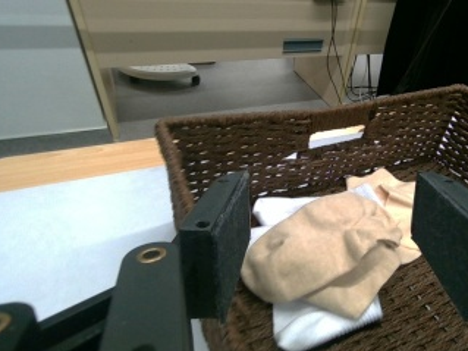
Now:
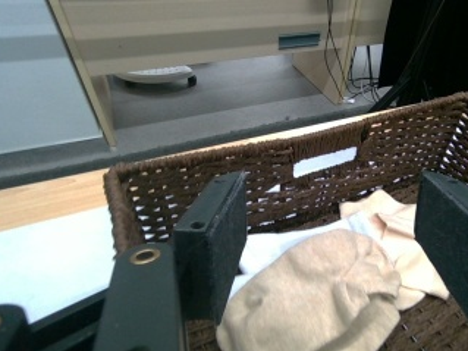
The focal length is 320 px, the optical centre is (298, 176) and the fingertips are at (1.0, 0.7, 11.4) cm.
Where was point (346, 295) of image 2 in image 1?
[357, 238]
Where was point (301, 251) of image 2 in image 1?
[316, 207]
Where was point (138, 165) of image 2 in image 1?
[183, 119]
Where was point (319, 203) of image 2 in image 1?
[328, 175]
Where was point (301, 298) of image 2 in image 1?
[317, 242]
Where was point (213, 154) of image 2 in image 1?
[244, 117]
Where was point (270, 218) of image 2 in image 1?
[285, 185]
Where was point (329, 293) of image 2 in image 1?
[341, 238]
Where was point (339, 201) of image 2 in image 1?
[346, 177]
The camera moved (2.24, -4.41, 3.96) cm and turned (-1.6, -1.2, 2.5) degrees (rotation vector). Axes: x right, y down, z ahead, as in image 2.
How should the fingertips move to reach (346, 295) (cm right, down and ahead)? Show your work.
In image 1: (357, 238)
Lens distortion: small
With the camera's turn undone = (357, 238) rotated by (1.6, 1.2, -2.5) degrees = (366, 226)
Disparity in y = 226 - 295 = -69 px
Pixels from centre = 226 - 176 = 50 px
Depth = (focal length · move down - pixels from centre · move ahead) / disparity = (320 · (-4.41) - 50 · 3.96) / (-69) = (-1411.2 - 198) / (-69) = -1609.2 / (-69) = 23.3 cm
Right of the camera ≈ 3.6 cm
Down from the camera ≈ 8.8 cm
Offset = (right, down, depth) - fingertips = (3.6, 8.8, 23.3) - (1.0, 0.7, 11.4) = (2.6, 8.1, 11.9) cm
Between the fingers? no
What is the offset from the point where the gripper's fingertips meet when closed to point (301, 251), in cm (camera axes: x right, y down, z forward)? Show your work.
In image 1: (316, 207)
Lens distortion: small
With the camera's turn undone = (316, 207) rotated by (1.6, 1.2, -2.5) degrees = (324, 197)
Disparity in y = 197 - 251 = -54 px
Pixels from centre = 197 - 176 = 21 px
Depth = (focal length · move down - pixels from centre · move ahead) / disparity = (320 · (-4.41) - 21 · 3.96) / (-54) = (-1411.2 - 83.16) / (-54) = -1494.36 / (-54) = 27.7 cm
Right of the camera = (x - centre x) · depth / focal length = (301 - 298) · 27.7 / 320 = 0.3 cm
Down from the camera = (y - centre y) · depth / focal length = (251 - 176) · 27.7 / 320 = 6.5 cm
Offset = (right, down, depth) - fingertips = (0.3, 6.5, 27.7) - (1.0, 0.7, 11.4) = (-0.7, 5.8, 16.3) cm
Between the fingers? no
